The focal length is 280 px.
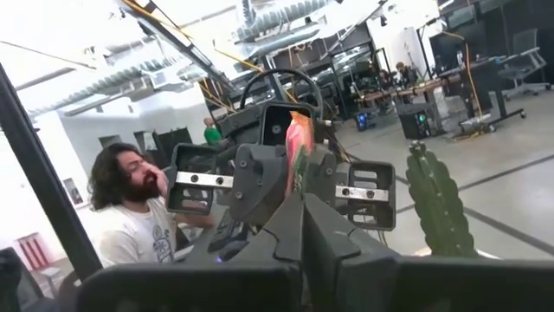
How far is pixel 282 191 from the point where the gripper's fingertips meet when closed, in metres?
0.056

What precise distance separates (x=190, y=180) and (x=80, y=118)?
18.797 ft

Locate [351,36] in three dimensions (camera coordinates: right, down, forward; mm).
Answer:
(1538, -2439, 5609)

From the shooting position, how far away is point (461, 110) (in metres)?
4.589

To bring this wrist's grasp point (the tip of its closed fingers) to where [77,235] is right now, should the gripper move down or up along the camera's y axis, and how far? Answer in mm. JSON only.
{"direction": "down", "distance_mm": 129}

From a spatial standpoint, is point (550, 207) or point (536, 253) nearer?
point (536, 253)

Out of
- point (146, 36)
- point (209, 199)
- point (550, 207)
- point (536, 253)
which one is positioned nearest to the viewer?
point (209, 199)

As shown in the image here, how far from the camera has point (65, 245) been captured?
526 mm

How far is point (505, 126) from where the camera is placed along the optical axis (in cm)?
396.6

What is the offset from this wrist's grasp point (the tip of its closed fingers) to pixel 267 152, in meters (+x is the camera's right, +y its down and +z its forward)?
(-0.015, -0.023, 0.097)

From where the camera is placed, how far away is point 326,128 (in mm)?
274

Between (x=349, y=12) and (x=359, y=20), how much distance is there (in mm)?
251

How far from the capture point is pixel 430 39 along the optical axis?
191.07 inches

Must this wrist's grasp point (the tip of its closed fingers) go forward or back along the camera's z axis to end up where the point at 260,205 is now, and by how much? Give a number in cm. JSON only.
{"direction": "forward", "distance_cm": 7.4}

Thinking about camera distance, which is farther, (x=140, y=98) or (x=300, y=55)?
(x=300, y=55)

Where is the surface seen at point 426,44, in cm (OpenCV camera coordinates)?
(273.8, -204.6, 500.8)

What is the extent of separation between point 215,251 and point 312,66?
5.415m

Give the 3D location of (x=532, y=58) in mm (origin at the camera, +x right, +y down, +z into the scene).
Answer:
(4351, -1677, 4673)

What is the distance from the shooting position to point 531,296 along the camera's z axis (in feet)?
0.117

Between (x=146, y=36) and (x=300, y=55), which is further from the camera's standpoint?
(x=300, y=55)

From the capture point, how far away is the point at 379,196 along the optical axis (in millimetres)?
227

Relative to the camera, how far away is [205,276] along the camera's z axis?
0.112 feet

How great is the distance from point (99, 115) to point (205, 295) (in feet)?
19.291

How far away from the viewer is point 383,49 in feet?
17.843

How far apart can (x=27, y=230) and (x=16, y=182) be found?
29.92 inches

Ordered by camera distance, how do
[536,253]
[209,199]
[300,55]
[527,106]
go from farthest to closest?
[300,55], [527,106], [536,253], [209,199]

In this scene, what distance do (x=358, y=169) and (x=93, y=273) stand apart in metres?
0.562
